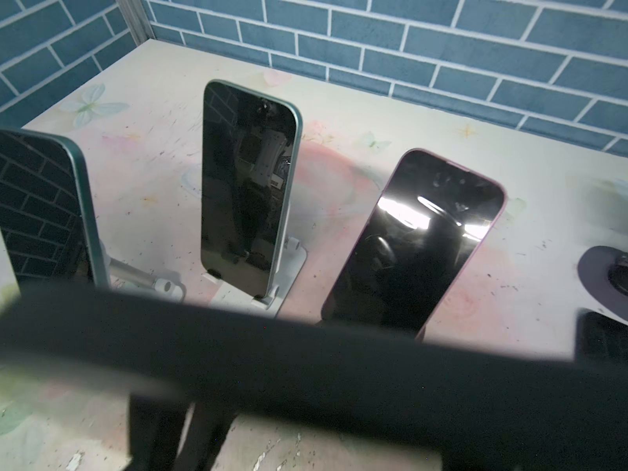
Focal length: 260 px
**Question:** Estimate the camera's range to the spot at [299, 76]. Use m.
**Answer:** Close to 0.509 metres.

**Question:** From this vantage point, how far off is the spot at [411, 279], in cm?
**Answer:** Approximately 19.8 centimetres.

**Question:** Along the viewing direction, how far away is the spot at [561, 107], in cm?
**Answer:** It's roughly 40.3 centimetres from the lens.

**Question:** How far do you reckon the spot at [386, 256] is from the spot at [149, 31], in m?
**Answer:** approx 0.715 metres

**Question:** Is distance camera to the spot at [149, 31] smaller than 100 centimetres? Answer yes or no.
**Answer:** yes

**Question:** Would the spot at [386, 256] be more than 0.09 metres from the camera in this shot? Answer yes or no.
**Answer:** yes

